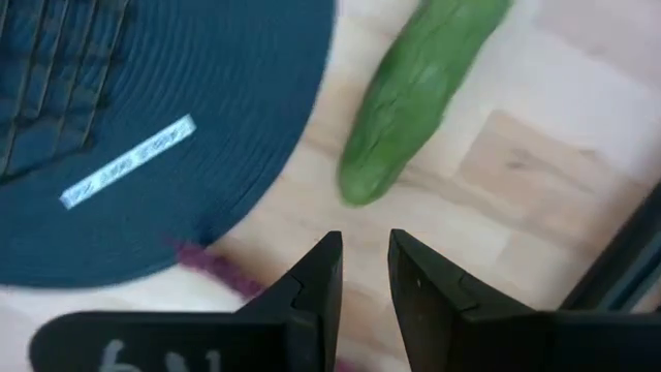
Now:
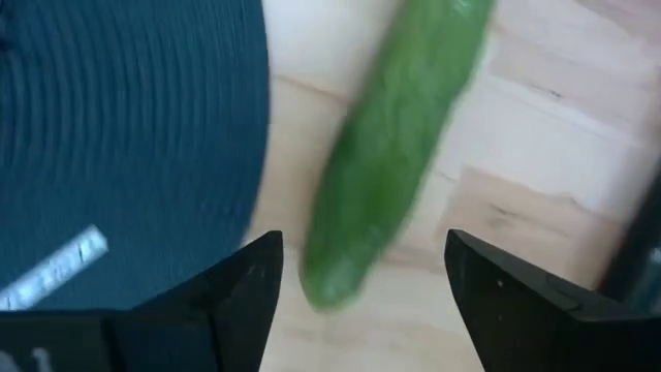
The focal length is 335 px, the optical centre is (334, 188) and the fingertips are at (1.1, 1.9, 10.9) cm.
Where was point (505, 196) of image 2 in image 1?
[529, 143]
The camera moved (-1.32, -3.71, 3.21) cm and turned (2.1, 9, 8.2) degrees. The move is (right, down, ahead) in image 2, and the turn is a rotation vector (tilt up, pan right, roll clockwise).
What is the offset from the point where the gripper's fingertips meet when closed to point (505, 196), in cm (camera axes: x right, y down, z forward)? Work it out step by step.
Same point in image 1: (529, 143)
Lens distortion: small
Without the rotation = (529, 143) rotated by (-2.1, -9, -8.2) degrees = (457, 137)
Shift in y = 137 - 196 = -59 px
Pixels from centre = 137 - 188 = -51 px
Depth = (focal length × move down - pixels from centre × move ahead) / shift = (335 × (-3.71) - (-51) × 3.21) / (-59) = (-1242.85 - (-163.71)) / (-59) = -1079.14 / (-59) = 18.3 cm
Right of the camera = (x - centre x) × depth / focal length = (505 - 334) × 18.3 / 335 = 9.3 cm
Down from the camera = (y - centre y) × depth / focal length = (196 - 188) × 18.3 / 335 = 0.4 cm
Offset = (right, down, depth) - fingertips = (9.3, 0.4, 18.3) - (1.1, 1.9, 10.9) = (8.2, -1.5, 7.4) cm
Between the fingers? no
